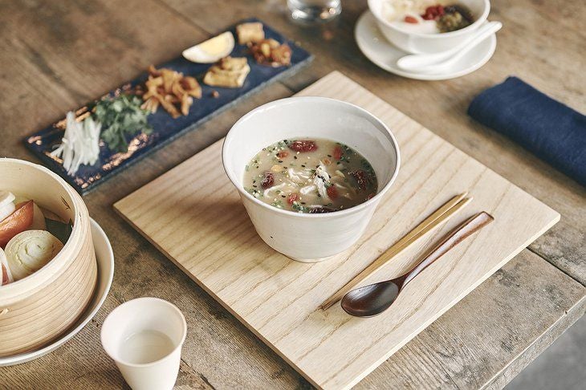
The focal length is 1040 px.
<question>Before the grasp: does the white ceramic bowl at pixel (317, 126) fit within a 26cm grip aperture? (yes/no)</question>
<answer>Yes.</answer>
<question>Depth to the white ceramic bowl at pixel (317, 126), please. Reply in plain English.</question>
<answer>Estimated at 95.6cm.</answer>
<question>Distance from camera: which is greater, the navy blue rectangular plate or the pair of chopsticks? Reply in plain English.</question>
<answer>That's the navy blue rectangular plate.</answer>
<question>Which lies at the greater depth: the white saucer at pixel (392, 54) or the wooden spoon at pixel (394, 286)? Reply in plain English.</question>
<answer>That would be the white saucer.</answer>
